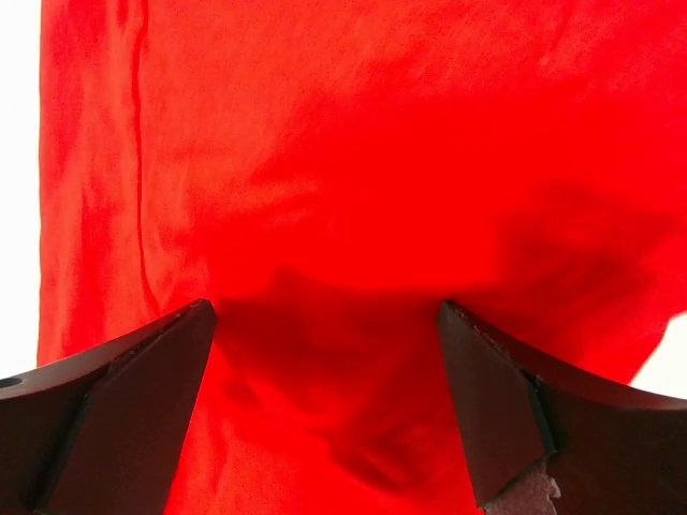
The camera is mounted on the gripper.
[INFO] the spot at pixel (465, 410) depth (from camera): 12.1 cm
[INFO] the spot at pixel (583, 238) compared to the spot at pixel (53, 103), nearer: the spot at pixel (583, 238)
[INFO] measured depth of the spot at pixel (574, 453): 6.4 cm
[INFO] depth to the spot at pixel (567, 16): 11.6 cm
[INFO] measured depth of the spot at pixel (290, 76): 13.6 cm
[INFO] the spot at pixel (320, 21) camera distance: 13.1 cm
